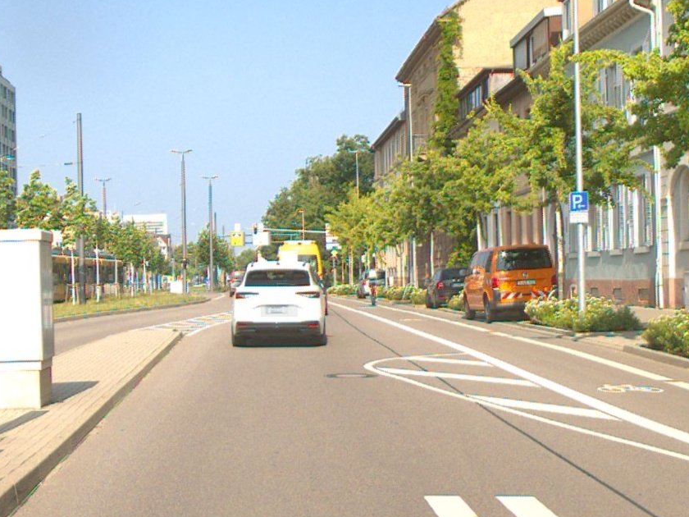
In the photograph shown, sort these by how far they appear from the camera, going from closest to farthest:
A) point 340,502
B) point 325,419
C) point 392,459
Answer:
point 340,502
point 392,459
point 325,419

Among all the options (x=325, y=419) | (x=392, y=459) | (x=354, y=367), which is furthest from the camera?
(x=354, y=367)

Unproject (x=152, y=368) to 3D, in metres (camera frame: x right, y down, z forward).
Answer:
(-2.88, 1.57, 19.76)

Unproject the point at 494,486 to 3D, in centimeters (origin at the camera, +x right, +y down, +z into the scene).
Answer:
(110, 159, 979)

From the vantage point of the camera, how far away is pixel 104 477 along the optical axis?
10026 mm

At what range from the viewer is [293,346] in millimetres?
26087

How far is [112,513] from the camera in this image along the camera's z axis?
27.9 ft

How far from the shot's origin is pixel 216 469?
10.4m

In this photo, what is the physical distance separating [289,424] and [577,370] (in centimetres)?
779

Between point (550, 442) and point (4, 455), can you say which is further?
point (550, 442)

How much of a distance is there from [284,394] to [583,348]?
967 cm

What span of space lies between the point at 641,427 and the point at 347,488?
16.2 feet

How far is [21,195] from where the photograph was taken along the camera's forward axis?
55.0 m

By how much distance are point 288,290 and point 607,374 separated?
7.23 m

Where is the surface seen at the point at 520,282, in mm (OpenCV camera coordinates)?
(4693, 626, 35715)

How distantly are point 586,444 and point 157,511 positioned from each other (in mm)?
4963

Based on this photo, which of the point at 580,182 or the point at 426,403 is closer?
the point at 426,403

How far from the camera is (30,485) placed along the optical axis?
29.2 ft

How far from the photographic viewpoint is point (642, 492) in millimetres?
9726

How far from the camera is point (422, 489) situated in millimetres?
9650

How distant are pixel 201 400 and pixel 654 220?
80.7 ft

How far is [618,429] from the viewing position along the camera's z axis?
13234 millimetres

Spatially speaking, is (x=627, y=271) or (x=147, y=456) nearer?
(x=147, y=456)
